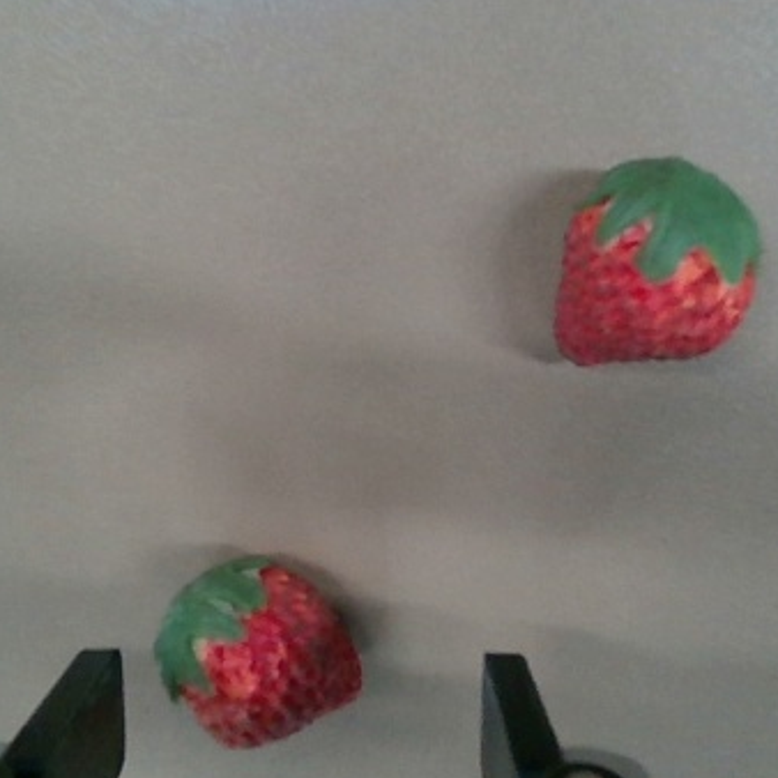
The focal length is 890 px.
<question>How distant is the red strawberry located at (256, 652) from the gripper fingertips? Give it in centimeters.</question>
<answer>1.5 cm.</answer>
